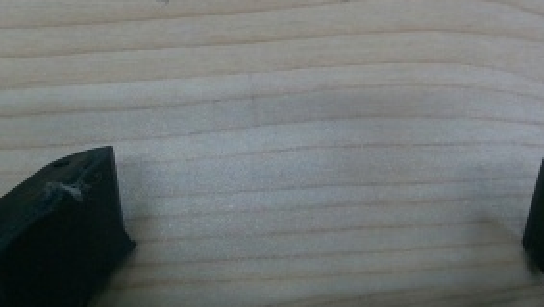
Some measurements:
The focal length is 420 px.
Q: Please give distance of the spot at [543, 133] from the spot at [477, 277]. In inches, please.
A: 1.7 in
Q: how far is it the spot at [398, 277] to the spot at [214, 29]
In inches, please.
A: 3.4 in
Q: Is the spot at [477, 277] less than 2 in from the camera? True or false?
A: False
